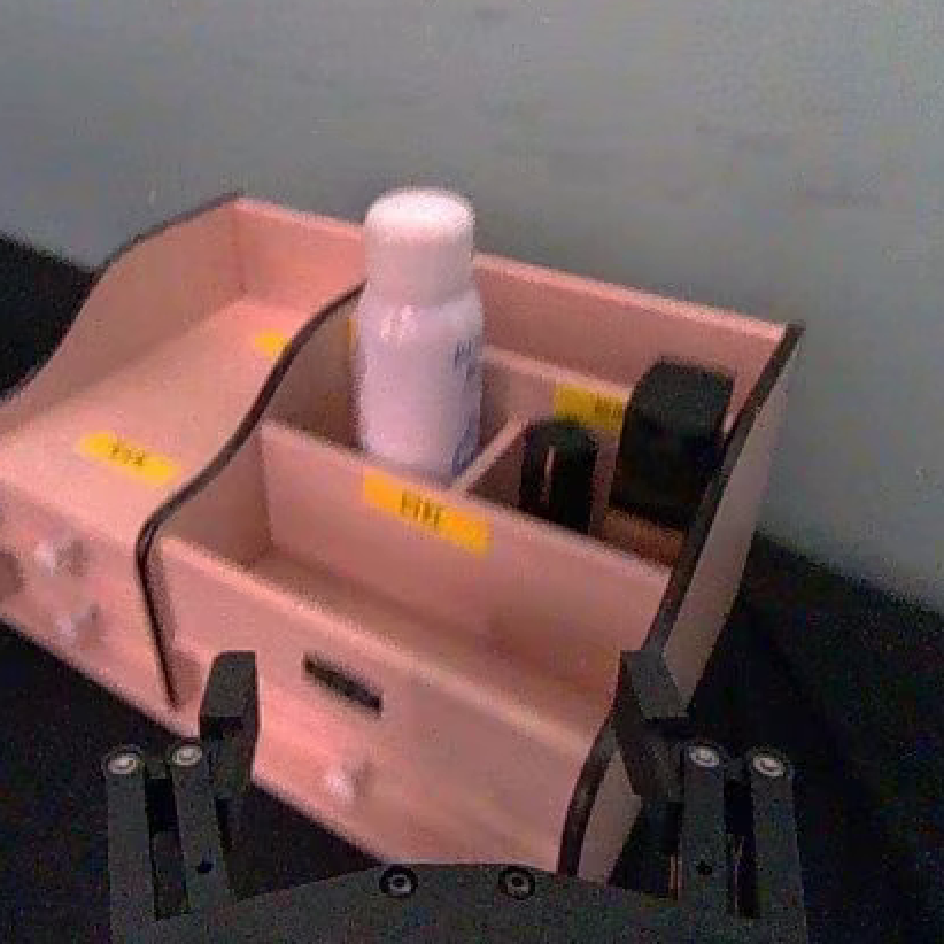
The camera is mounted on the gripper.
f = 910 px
**Question:** From this photo, how wide is the bottle at <419, 311>?
**Answer:** 4.2 centimetres

**Question:** How far does the camera sit from the bottle at <419, 311>?
**Answer:** 29.4 centimetres

**Question:** From end to end, how long is the bottle at <419, 311>?
**Answer:** 9.9 centimetres

